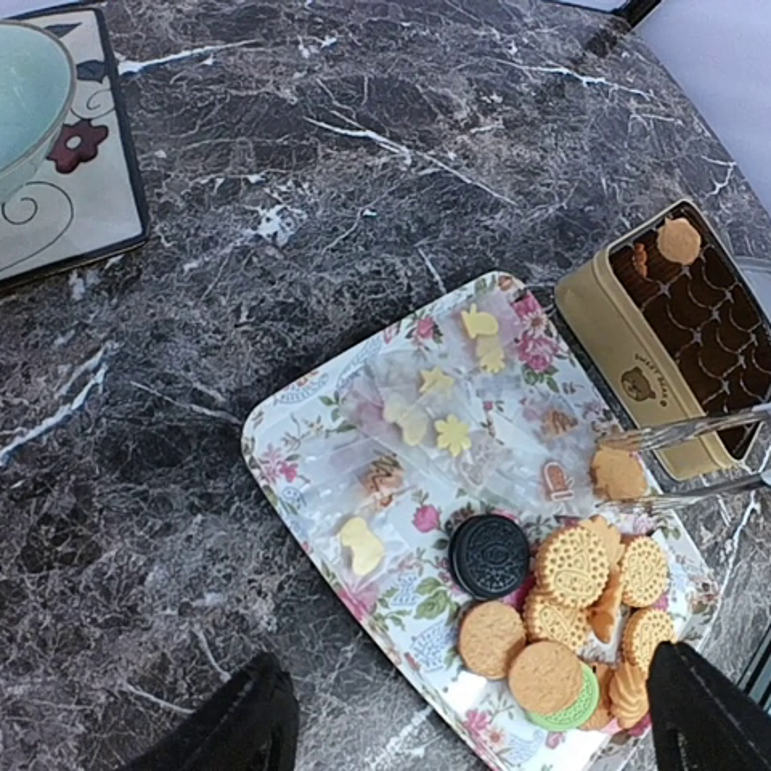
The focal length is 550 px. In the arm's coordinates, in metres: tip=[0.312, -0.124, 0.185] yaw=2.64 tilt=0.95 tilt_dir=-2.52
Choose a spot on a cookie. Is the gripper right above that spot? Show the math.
Cookie: at (492, 638)
Where the gripper would land: (282, 634)
Gap right in the image: about 0.108 m
Gap up in the image: about -0.001 m
Image right, in the arm's axes = (cos(yaw), sin(yaw)) = (cos(2.64), sin(2.64)) = (-0.877, 0.481)
Image up, in the arm's axes = (-sin(yaw), cos(yaw)) = (-0.481, -0.877)
Move = gap right * image right + gap up * image up = 0.108 * (-0.877, 0.481) + (-0.001) * (-0.481, -0.877) = (-0.094, 0.053) m
New position = tip + move = (0.312, -0.124) + (-0.094, 0.053) = (0.218, -0.071) m
Distance to move = sqrt((-0.094)^2 + 0.053^2) = 0.108 m
Lined up (within 0.02 m)? 0.108 >= 0.02, so no
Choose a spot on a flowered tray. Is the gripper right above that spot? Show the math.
Flowered tray: at (408, 606)
Where the gripper would land: (282, 634)
Gap right in the image: about 0.063 m
Gap up in the image: about 0.016 m
Image right, in the arm's axes = (cos(yaw), sin(yaw)) = (cos(2.64), sin(2.64)) = (-0.877, 0.481)
Image up, in the arm's axes = (-sin(yaw), cos(yaw)) = (-0.481, -0.877)
Move = gap right * image right + gap up * image up = 0.063 * (-0.877, 0.481) + 0.016 * (-0.481, -0.877) = (-0.063, 0.016) m
New position = tip + move = (0.312, -0.124) + (-0.063, 0.016) = (0.249, -0.108) m
Distance to move = sqrt((-0.063)^2 + 0.016^2) = 0.065 m
Lined up (within 0.02 m)? 0.065 >= 0.02, so no
